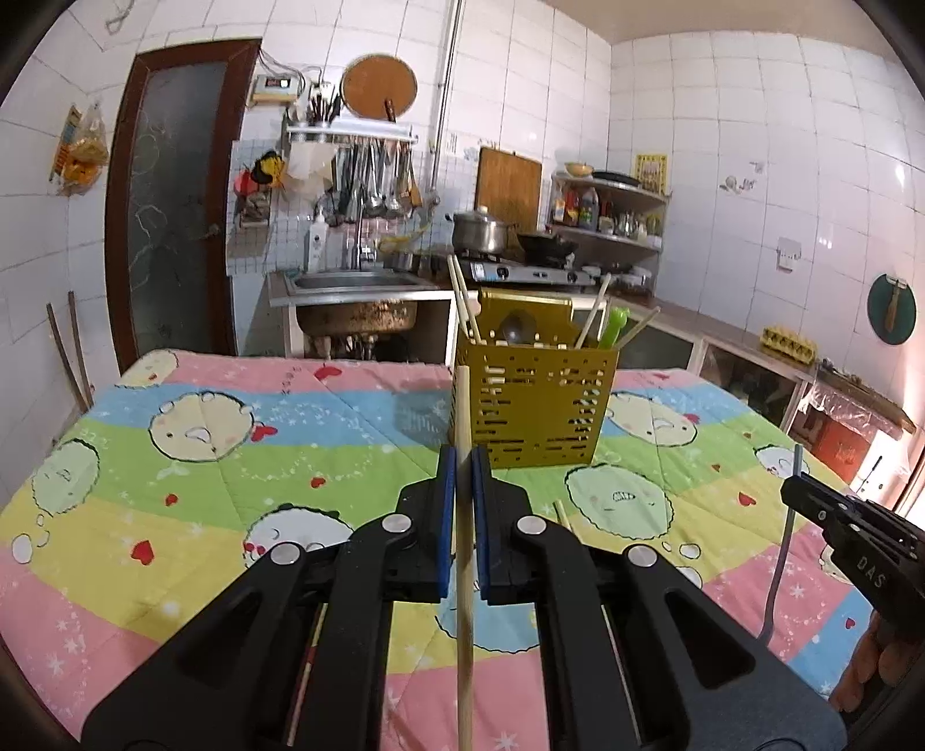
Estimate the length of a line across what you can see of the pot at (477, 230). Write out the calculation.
True span ≈ 22.5 cm
Edges: (453, 229), (507, 229)
Apparent span = 507 − 453 = 54 px
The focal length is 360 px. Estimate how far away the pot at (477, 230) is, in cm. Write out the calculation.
Distance = focal length × true span / apparent span = 360 × 22.5 / 54 = 150.0 cm
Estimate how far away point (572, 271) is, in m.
1.62
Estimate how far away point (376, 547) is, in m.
0.07
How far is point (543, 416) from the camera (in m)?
0.33
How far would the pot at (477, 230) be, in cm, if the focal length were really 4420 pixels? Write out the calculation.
Distance = focal length × true span / apparent span = 4420 × 22.5 / 54 = 1841.7 cm
